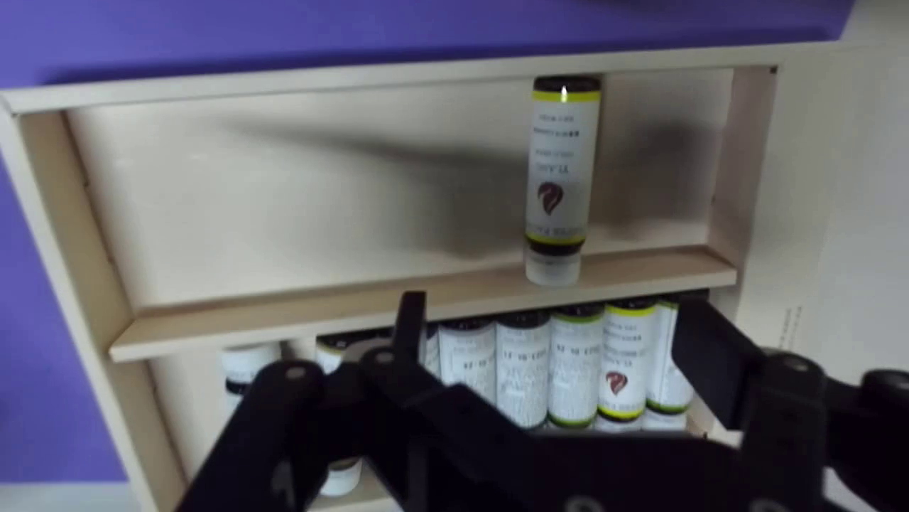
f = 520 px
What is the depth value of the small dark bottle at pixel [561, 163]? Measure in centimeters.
18.9 centimeters.
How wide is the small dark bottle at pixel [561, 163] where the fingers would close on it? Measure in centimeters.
2.4 centimeters.
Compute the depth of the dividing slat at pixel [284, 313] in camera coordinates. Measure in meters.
0.206 meters.
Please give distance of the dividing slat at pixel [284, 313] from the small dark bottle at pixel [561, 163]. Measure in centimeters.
12.1 centimeters.
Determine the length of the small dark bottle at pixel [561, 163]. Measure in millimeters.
80 millimeters.
